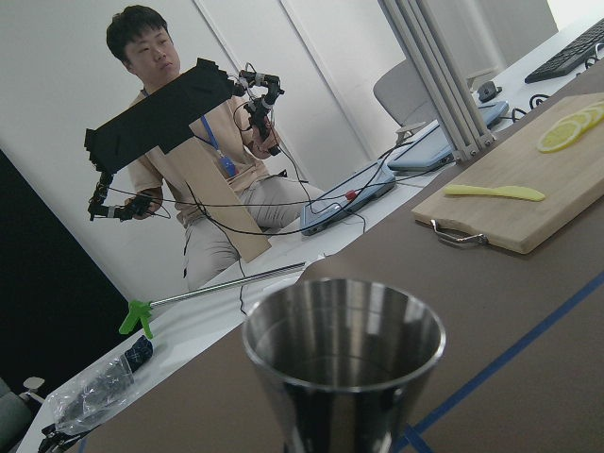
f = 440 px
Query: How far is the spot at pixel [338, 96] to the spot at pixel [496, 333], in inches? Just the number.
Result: 96.9
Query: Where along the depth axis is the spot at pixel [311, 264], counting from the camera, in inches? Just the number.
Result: 28.9
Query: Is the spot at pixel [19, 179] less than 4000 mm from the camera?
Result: Yes
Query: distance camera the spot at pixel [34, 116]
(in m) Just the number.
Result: 2.226
